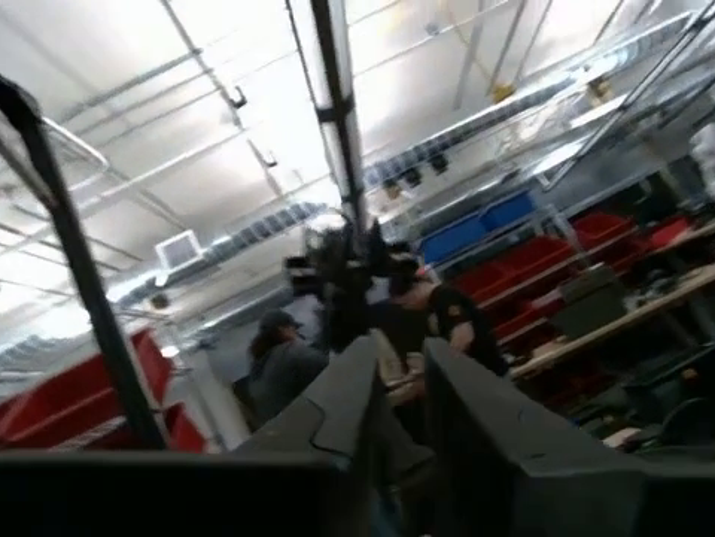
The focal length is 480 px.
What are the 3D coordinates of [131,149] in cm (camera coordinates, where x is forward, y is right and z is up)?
(319.1, -149.9, 78.5)

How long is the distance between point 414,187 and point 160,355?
3519 mm

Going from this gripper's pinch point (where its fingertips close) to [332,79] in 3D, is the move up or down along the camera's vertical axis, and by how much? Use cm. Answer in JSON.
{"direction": "up", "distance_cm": 93.8}

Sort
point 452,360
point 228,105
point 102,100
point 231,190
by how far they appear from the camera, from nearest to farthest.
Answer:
1. point 452,360
2. point 102,100
3. point 228,105
4. point 231,190

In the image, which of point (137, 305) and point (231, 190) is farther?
point (137, 305)

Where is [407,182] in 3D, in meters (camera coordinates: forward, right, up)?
(5.054, 0.519, 0.892)

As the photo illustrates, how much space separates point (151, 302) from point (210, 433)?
2747mm

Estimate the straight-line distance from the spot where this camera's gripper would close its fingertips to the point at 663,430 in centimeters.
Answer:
80.6

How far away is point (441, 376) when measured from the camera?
0.300 ft

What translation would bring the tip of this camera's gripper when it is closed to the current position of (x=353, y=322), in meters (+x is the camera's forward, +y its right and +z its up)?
(0.571, -0.016, -0.057)

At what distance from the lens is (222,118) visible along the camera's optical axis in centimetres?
331.2

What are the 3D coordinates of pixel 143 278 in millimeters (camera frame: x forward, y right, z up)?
(4168, -1854, -85)

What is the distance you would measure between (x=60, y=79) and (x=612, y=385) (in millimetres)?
3828

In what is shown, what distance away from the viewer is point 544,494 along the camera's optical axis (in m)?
0.055

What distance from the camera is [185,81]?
9.469 feet

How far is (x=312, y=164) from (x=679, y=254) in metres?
3.026

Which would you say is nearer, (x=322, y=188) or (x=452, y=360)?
(x=452, y=360)

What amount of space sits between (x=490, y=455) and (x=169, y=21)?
2.922 m

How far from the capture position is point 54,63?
2.418m

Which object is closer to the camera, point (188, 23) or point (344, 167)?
point (188, 23)

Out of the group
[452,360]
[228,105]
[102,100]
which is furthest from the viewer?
[228,105]

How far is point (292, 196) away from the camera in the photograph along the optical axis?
440.8cm

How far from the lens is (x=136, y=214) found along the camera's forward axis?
3798 mm

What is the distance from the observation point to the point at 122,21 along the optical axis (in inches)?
93.91

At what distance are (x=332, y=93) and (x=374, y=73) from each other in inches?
44.58

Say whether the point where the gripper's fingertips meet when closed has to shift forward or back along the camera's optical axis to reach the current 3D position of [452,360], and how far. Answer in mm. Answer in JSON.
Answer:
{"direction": "back", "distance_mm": 18}

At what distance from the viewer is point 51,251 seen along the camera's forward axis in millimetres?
3471
